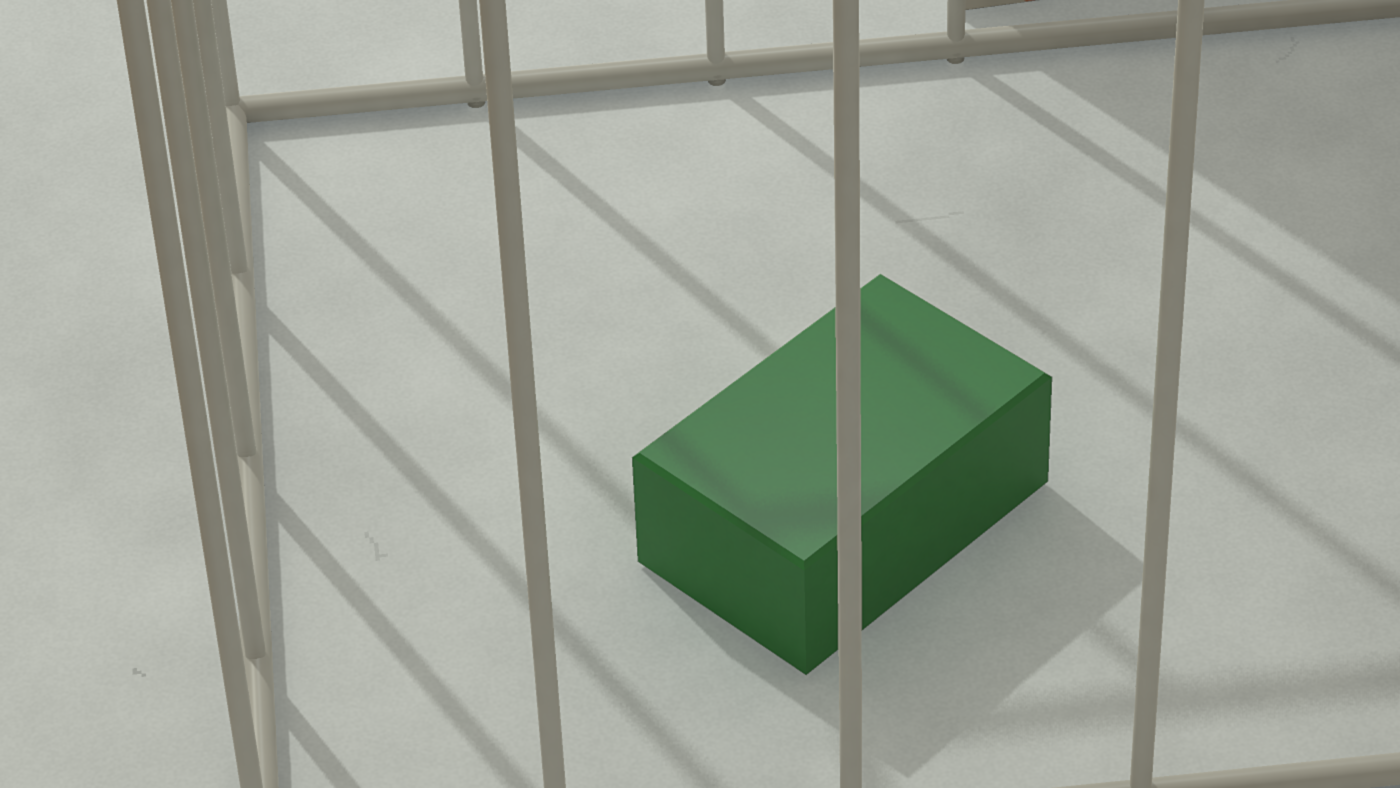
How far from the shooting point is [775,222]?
2.507ft

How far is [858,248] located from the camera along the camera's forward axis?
57.2 centimetres

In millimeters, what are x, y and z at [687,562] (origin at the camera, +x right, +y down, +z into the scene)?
(-2, 28, 690)

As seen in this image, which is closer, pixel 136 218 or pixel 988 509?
pixel 988 509

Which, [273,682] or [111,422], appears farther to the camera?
[111,422]

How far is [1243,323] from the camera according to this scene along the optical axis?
2.430 feet

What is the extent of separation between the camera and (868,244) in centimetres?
75.9

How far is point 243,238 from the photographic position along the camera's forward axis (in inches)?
29.35

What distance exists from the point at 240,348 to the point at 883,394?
0.351 feet

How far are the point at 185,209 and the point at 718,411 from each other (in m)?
0.11

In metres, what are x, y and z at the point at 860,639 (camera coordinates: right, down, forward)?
(0.024, 0.036, 0.625)

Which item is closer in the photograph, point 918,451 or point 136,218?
point 918,451

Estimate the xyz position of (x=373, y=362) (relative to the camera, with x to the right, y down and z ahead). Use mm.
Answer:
(-57, -6, 740)

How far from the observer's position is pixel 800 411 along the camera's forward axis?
2.263ft

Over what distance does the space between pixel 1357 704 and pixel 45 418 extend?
0.23 metres

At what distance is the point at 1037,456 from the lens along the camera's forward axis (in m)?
0.70

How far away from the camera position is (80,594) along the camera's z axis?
701 millimetres

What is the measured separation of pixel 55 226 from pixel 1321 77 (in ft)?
0.78

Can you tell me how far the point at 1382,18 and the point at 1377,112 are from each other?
0.03 m

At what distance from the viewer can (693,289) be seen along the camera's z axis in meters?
0.75

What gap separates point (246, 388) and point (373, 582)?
0.04 m
